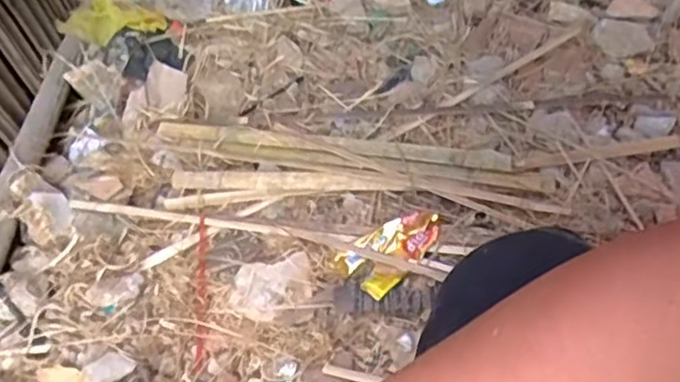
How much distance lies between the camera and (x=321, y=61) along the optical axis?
1200mm

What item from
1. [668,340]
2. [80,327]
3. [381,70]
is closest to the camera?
[668,340]

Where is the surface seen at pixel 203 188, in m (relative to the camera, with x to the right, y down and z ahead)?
(-0.199, -0.004, 1.011)

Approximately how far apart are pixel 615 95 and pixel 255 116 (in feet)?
1.951

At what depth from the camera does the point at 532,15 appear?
1167 mm

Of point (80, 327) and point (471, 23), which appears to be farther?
point (471, 23)

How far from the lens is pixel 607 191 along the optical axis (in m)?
0.920

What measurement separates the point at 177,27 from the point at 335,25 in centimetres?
30.1

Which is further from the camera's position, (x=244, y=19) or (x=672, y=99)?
(x=244, y=19)

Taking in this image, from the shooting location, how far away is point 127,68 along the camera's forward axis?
127.0 cm

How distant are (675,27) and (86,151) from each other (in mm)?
1027

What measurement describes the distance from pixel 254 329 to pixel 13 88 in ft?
1.953

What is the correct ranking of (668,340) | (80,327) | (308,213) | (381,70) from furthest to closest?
(381,70), (308,213), (80,327), (668,340)

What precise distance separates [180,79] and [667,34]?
85.9 centimetres

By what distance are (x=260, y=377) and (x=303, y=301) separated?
0.356 ft

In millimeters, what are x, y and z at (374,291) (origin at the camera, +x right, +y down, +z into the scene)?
(47, 132, 873)

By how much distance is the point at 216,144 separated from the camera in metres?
1.076

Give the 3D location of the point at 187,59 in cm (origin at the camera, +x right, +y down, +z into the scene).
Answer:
(-27.6, -24.3, 125.0)

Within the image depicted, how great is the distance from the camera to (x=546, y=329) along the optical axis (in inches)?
12.92

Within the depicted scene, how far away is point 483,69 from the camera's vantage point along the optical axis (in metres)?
1.107

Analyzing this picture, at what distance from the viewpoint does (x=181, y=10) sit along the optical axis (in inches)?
50.89

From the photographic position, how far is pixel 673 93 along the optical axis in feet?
3.340

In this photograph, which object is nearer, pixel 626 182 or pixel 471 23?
pixel 626 182
